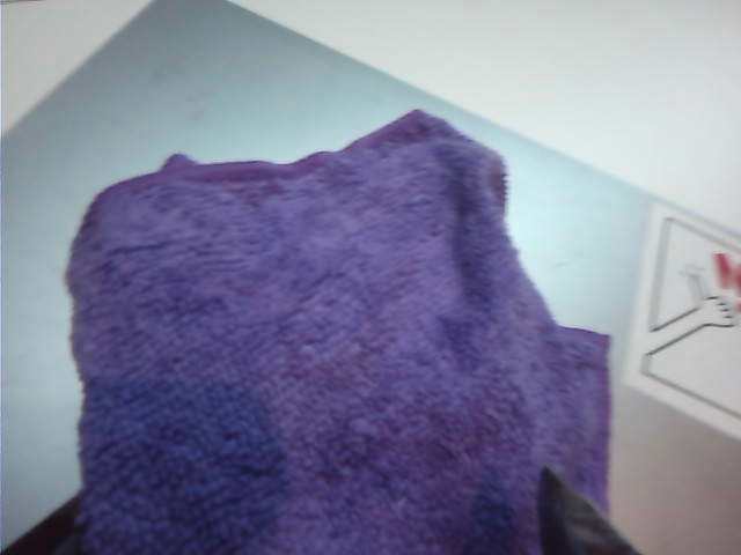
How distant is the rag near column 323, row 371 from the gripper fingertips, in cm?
2.7 cm
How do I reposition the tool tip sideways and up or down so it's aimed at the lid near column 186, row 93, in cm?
left by 6.7 cm and up by 4.3 cm
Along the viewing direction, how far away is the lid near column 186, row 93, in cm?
20.4 cm
